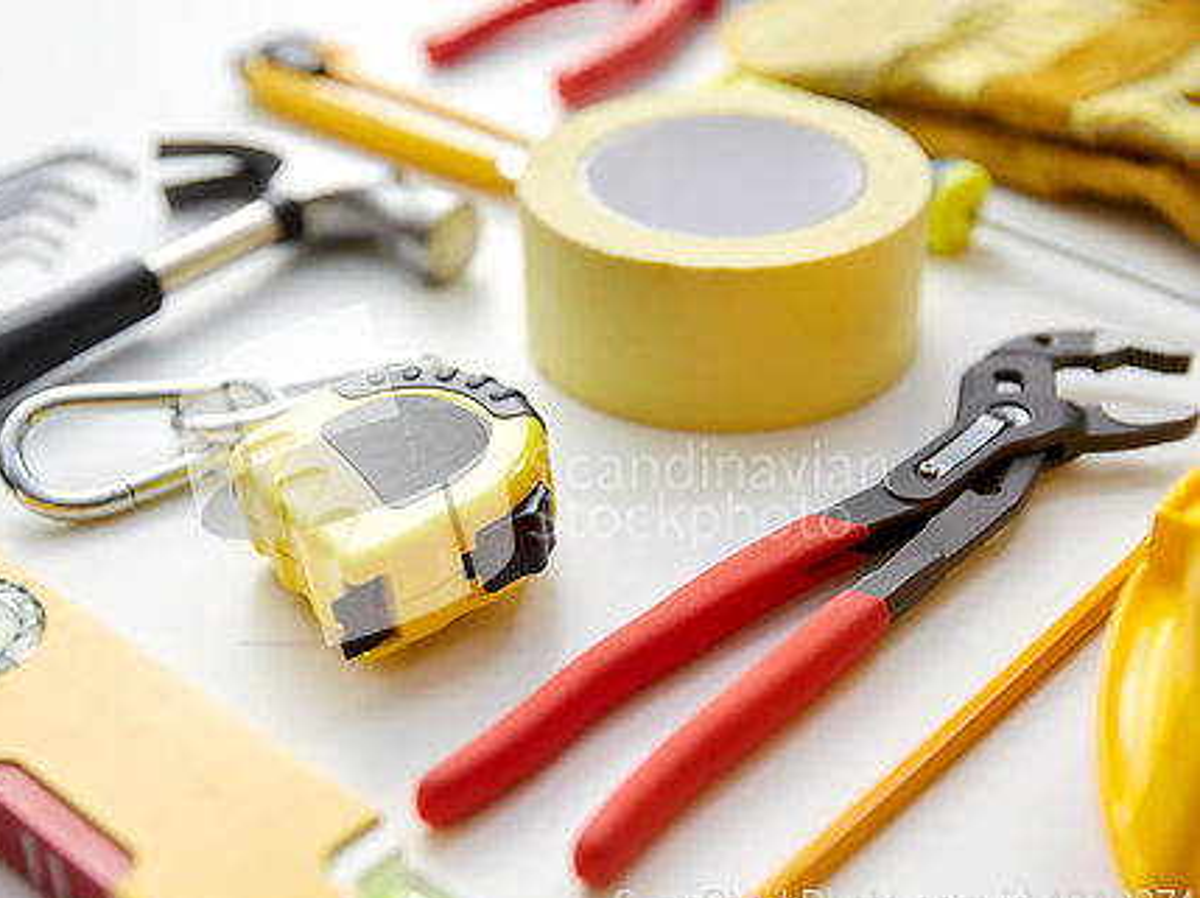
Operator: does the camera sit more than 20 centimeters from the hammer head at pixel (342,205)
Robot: Yep.
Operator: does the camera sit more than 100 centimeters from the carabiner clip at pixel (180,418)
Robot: Nope.
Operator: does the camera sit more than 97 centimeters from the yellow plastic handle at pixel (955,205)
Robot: Nope.
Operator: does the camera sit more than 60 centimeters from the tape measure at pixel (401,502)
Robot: Nope.
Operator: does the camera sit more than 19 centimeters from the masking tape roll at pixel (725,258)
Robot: Yep.
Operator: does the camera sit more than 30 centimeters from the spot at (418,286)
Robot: Yep.
